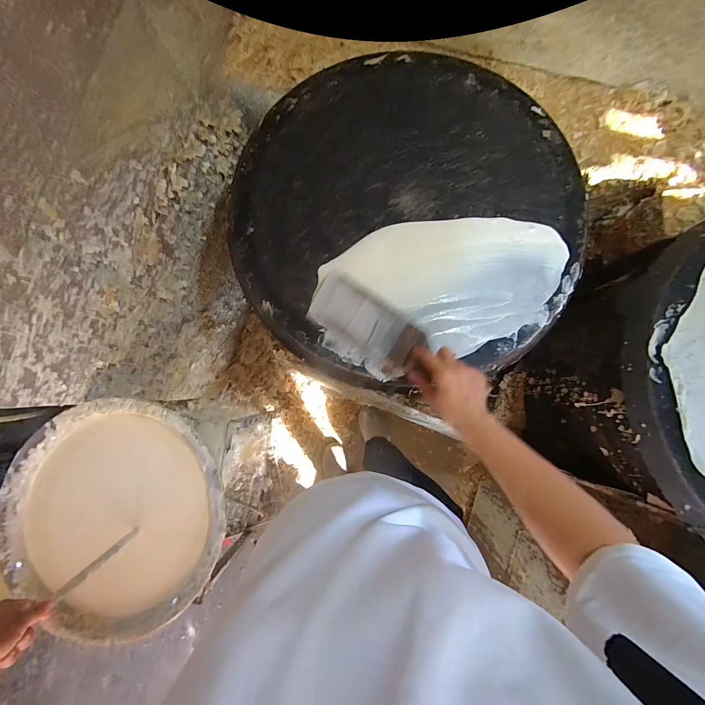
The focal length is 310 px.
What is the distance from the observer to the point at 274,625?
7.75 inches

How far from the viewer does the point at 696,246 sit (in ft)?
1.745

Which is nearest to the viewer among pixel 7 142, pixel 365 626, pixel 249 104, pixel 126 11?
pixel 365 626

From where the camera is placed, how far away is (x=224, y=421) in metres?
0.733

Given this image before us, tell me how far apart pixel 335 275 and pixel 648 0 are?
0.737 m

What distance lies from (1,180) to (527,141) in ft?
2.551

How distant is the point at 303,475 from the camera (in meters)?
1.221

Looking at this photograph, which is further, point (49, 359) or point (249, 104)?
point (249, 104)

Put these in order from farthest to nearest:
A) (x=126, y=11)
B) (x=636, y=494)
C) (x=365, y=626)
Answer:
(x=636, y=494), (x=126, y=11), (x=365, y=626)

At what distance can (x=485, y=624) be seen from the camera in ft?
0.623

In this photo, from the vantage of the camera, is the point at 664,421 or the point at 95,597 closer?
the point at 664,421

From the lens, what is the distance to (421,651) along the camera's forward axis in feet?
0.566

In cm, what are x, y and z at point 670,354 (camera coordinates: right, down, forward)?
(51.6, 0.4, 51.1)

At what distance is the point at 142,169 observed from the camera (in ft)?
1.895

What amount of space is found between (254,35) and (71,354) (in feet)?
2.467

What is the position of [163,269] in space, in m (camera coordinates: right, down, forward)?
(-0.421, -0.186, 0.701)

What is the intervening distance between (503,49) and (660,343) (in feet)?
2.227

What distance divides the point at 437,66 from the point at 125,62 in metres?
0.526

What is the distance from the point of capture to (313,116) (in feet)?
1.868

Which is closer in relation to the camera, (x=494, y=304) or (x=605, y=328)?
(x=494, y=304)

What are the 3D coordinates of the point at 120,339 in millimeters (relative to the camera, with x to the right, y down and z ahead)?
(-470, -26, 639)

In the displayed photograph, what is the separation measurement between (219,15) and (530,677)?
41.57 inches

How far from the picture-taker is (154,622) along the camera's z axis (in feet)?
1.859
